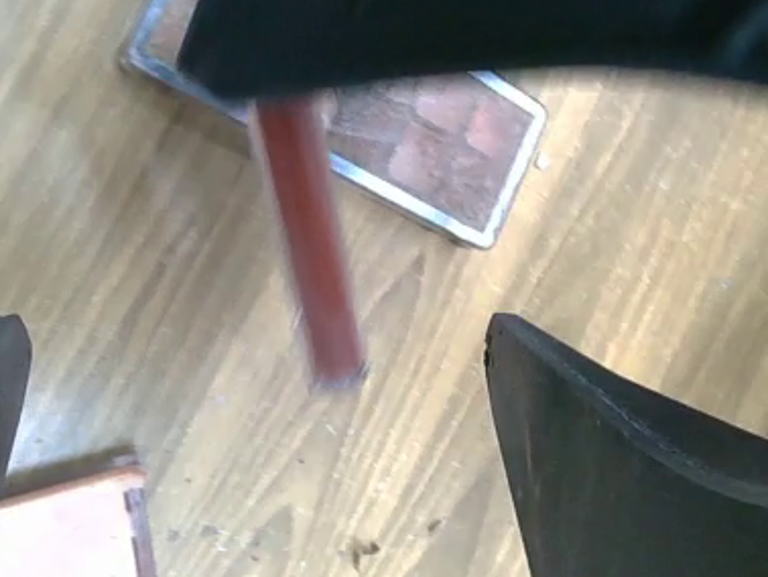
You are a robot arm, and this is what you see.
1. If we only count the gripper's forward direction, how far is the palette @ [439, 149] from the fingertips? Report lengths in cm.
~9.7 centimetres
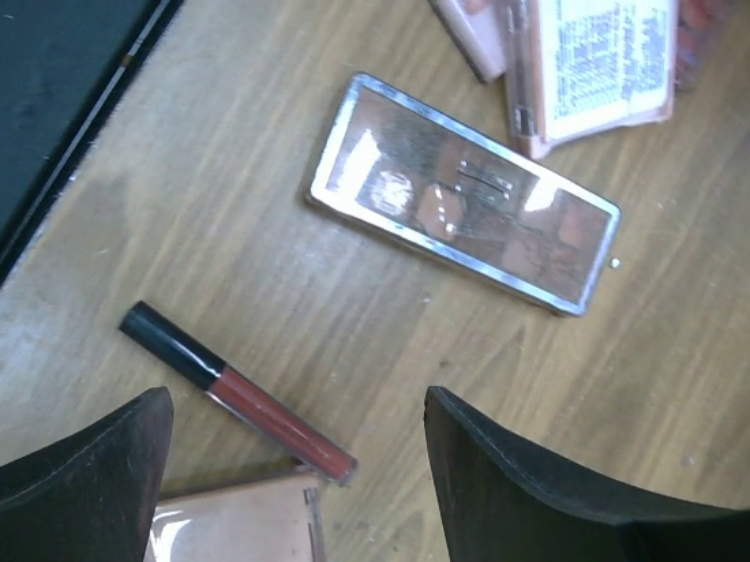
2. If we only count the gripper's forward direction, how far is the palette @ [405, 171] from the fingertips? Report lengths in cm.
~9.8 centimetres
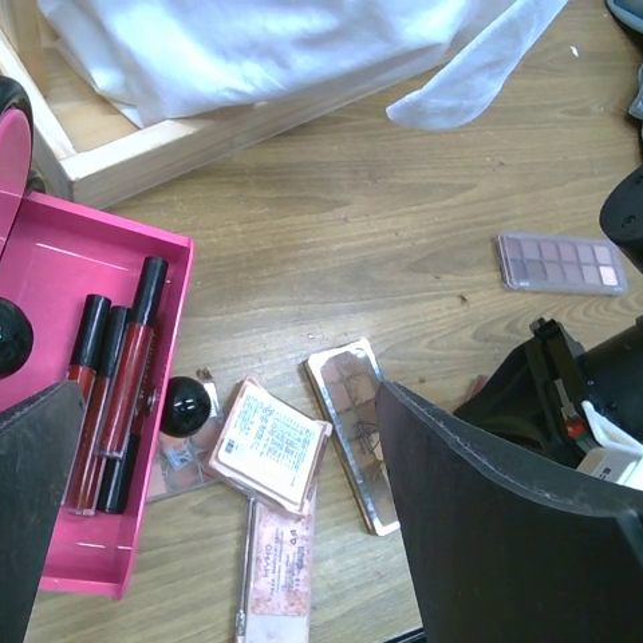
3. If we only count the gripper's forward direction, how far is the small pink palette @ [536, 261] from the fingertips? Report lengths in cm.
~25.9 centimetres
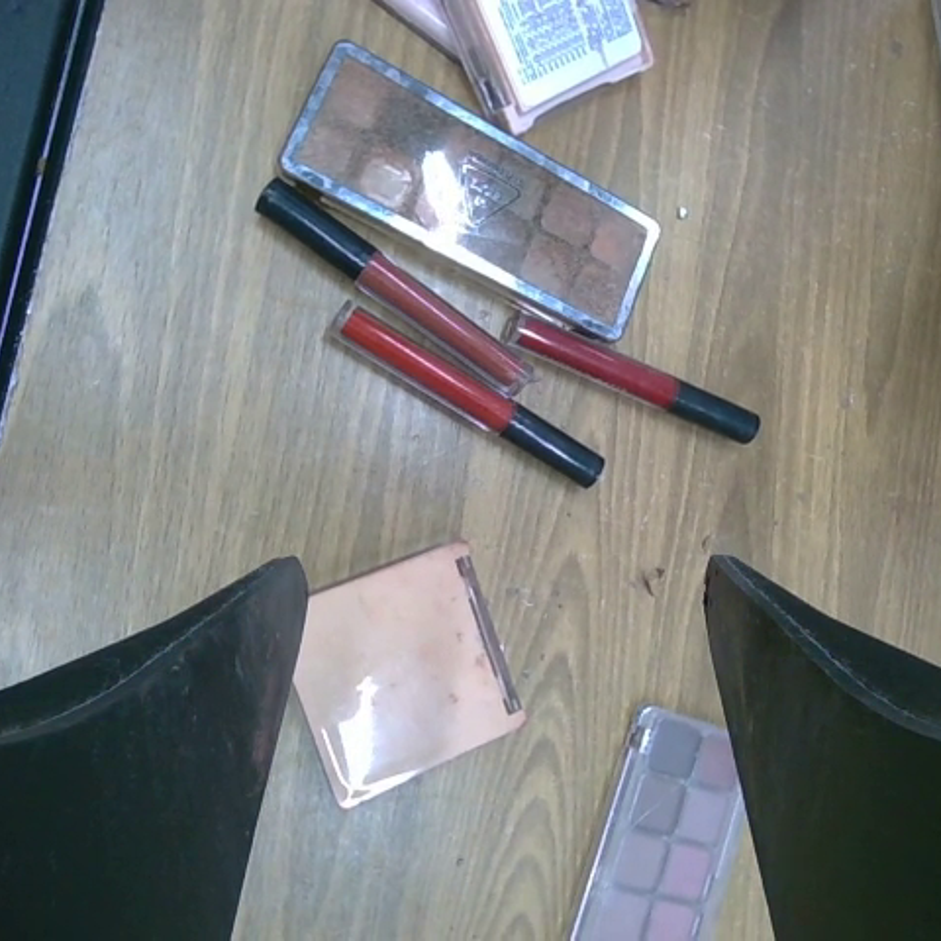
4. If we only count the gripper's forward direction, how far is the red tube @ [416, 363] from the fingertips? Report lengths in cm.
~11.1 centimetres
